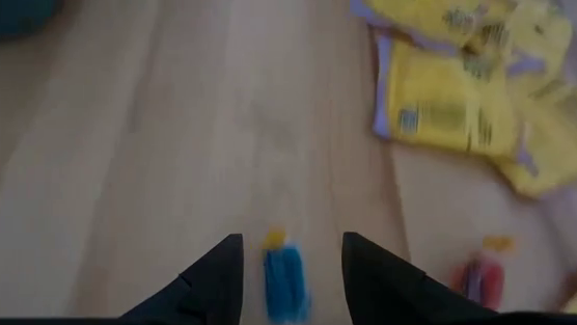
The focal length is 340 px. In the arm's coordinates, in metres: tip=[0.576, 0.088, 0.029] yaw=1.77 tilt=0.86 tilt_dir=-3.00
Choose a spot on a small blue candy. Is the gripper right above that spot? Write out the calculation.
Small blue candy: pixel (283, 286)
Going straight down, the gripper lands at: (275, 267)
Offset right in the image: about 0.003 m
Offset up in the image: about -0.007 m
Image right, in the arm's axes = (cos(yaw), sin(yaw)) = (cos(1.77), sin(1.77)) = (-0.198, 0.980)
Image up, in the arm's axes = (-sin(yaw), cos(yaw)) = (-0.980, -0.198)
Move = offset right * image right + offset up * image up = 0.003 * (-0.198, 0.980) + (-0.007) * (-0.980, -0.198) = (0.006, 0.004) m
Goal = tip + move = (0.576, 0.088) + (0.006, 0.004) = (0.582, 0.092) m
Length of the move = sqrt(0.006^2 + 0.004^2) = 0.007 m
Lined up (within 0.02 m)? 0.007 < 0.02, so yes
